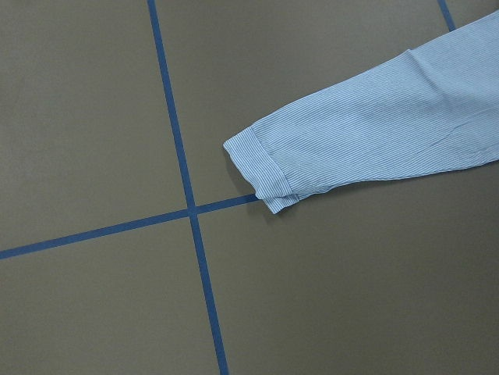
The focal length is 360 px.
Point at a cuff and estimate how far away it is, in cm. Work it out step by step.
Position in the image: (257, 167)
Edge pixels: (236, 135), (284, 206)
Size in pixels = sqrt((284 - 236)^2 + (206 - 135)^2) = 86 px
Physical size ≈ 11.0 cm
Depth = focal length * physical size / size in pixels = 360 * 11.0 / 86 = 46.0 cm
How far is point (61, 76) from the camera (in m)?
0.494
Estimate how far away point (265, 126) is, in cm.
47.3
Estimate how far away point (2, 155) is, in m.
0.472
